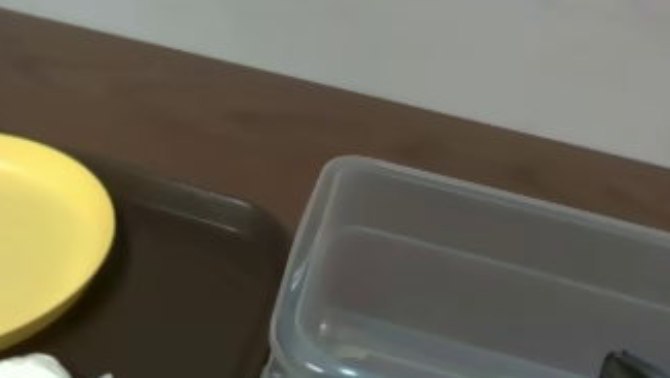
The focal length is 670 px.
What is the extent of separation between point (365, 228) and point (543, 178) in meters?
0.277

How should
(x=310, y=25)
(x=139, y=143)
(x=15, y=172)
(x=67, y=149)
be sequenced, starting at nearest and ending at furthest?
(x=15, y=172)
(x=67, y=149)
(x=139, y=143)
(x=310, y=25)

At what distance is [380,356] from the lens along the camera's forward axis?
0.333 meters

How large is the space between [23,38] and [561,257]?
1.603 feet

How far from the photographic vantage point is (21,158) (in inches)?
15.12

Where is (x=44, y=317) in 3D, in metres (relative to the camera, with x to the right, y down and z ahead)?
(-0.128, 0.057, 0.284)

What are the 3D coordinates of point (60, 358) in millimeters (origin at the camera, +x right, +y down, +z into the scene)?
(-121, 75, 286)

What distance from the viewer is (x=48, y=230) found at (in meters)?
0.348

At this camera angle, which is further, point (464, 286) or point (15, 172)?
point (15, 172)

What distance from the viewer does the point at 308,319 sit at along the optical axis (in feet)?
0.684

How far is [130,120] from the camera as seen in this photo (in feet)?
1.593

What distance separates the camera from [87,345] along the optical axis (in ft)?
0.971

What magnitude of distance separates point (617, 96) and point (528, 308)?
323 mm

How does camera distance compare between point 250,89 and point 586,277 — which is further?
point 250,89

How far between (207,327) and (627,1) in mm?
422

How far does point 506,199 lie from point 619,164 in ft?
1.113

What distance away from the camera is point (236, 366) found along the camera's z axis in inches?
12.01

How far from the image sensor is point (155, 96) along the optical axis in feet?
1.725

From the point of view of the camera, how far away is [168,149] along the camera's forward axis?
18.20 inches

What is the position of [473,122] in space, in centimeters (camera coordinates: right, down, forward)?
(11.8, -5.8, 60.2)

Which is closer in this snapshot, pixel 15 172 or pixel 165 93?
pixel 15 172

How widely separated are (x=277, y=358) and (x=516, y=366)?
0.187 m

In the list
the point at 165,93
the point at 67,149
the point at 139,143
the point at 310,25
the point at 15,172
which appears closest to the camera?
the point at 15,172
